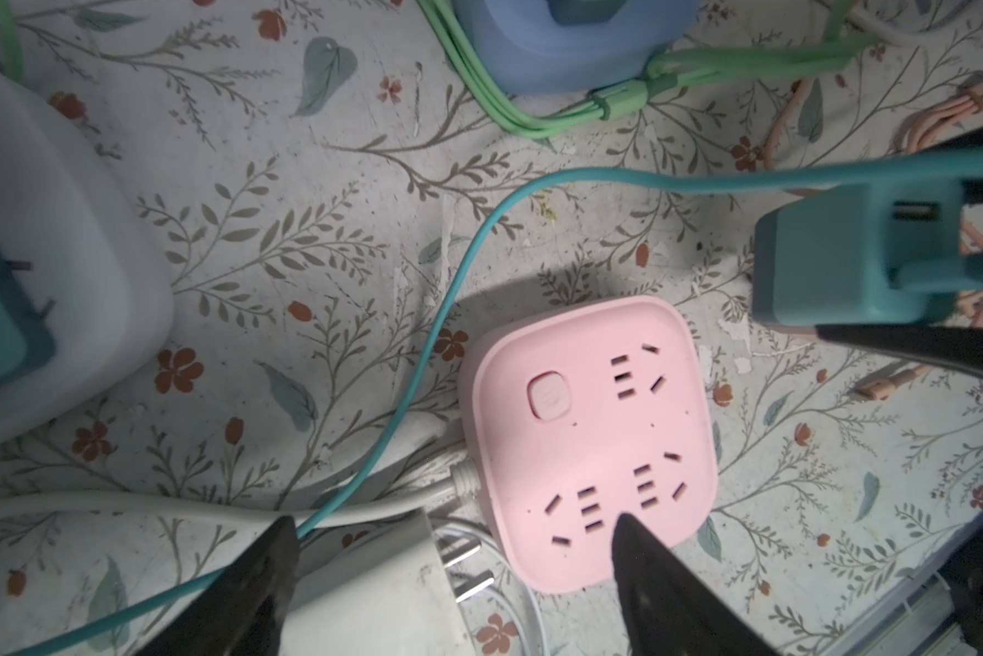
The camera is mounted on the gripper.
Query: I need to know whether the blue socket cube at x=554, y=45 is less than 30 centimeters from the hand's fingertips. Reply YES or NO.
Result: YES
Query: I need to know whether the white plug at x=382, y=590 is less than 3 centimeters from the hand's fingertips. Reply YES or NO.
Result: NO
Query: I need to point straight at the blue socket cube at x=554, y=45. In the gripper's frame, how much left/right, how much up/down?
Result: right 4.0 centimeters / up 11.2 centimeters
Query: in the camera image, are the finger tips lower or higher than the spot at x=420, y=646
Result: higher
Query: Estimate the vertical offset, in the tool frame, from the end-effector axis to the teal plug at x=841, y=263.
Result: up 5.3 centimeters
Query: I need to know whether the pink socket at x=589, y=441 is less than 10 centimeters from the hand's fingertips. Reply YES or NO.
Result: YES
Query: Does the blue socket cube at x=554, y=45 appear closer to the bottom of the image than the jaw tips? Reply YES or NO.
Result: NO
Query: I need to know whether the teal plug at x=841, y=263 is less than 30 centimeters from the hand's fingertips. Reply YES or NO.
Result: YES
